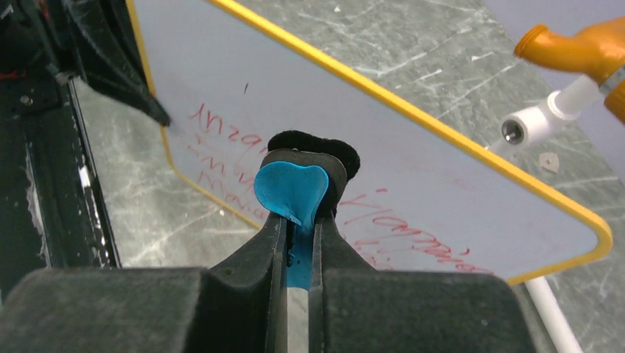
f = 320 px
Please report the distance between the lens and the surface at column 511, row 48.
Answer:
Approx. 56.2 cm
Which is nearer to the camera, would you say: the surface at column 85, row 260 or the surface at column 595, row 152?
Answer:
The surface at column 85, row 260
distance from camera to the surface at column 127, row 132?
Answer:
Approx. 44.8 cm
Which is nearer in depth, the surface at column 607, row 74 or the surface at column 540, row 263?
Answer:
The surface at column 607, row 74
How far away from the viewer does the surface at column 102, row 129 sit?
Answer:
Approx. 44.6 cm
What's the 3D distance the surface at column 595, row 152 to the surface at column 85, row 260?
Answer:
Approx. 74.9 cm
